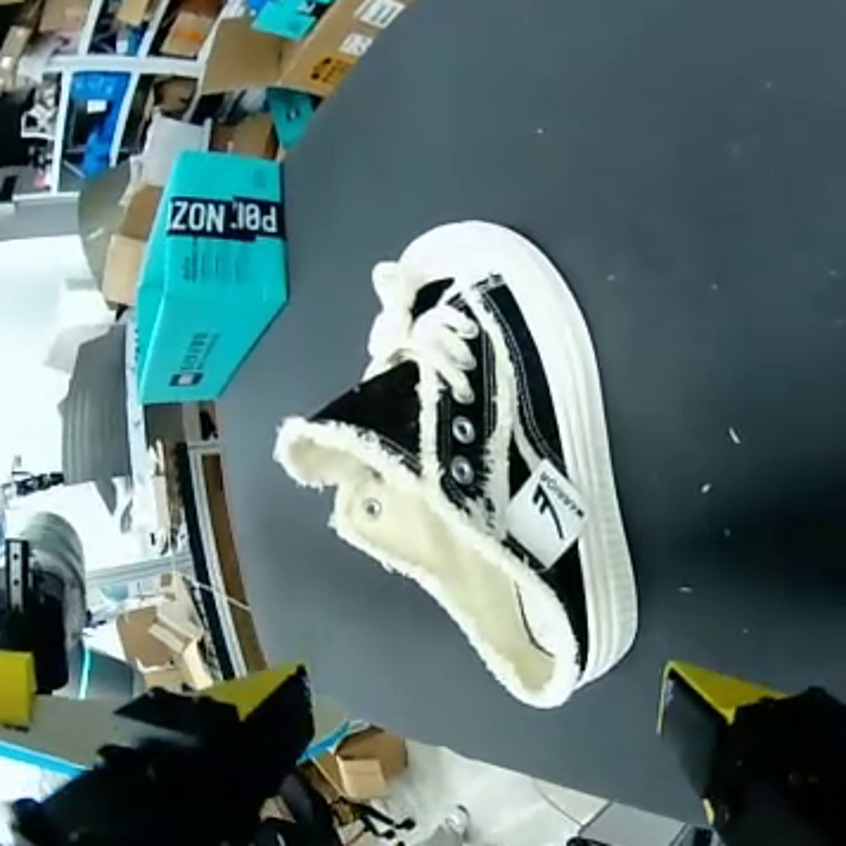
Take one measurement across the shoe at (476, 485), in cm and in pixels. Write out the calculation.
Real span ≈ 14.4 cm
Edges: (398, 572), (593, 359)
Span in the image = sqrt((593 - 398)^2 + (572 - 359)^2) = 289 px
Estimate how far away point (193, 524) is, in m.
1.305
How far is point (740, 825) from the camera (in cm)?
5.7
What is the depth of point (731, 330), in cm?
18.8
